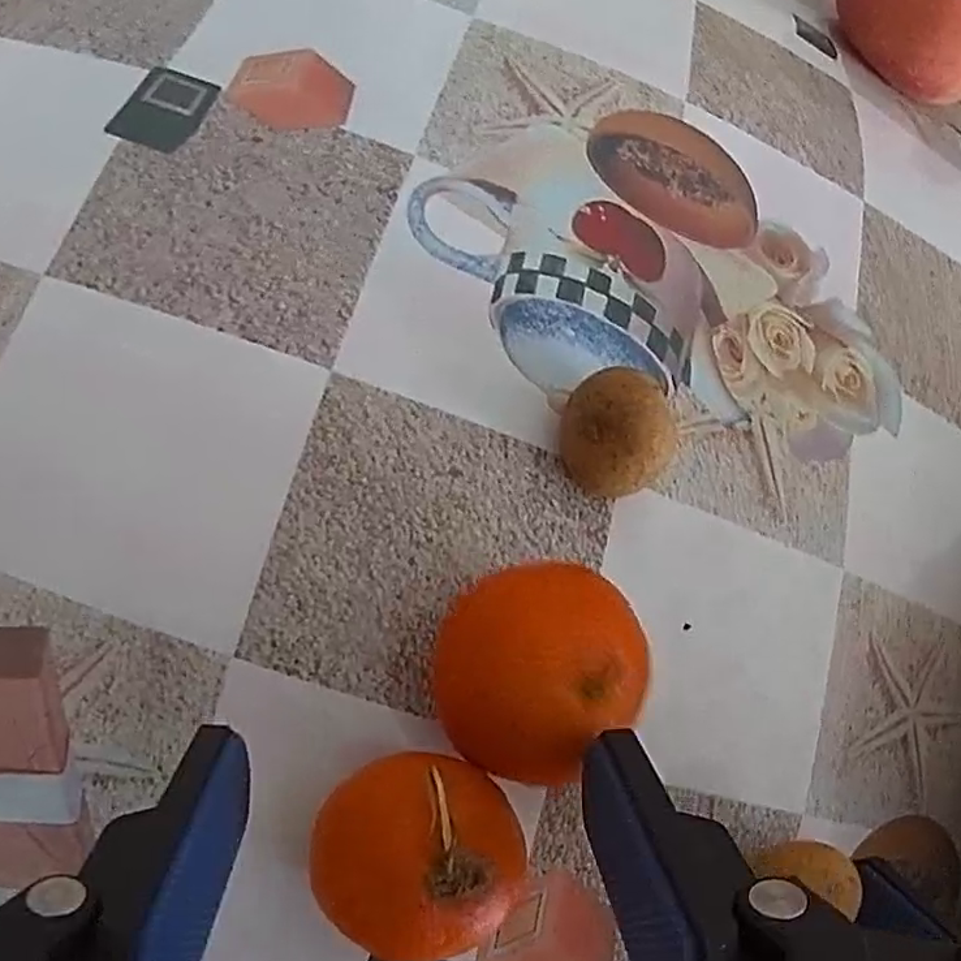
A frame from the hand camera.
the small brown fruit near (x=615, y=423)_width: 0.024 m
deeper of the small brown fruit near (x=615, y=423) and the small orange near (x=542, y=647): the small brown fruit
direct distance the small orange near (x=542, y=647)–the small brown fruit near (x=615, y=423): 0.052 m
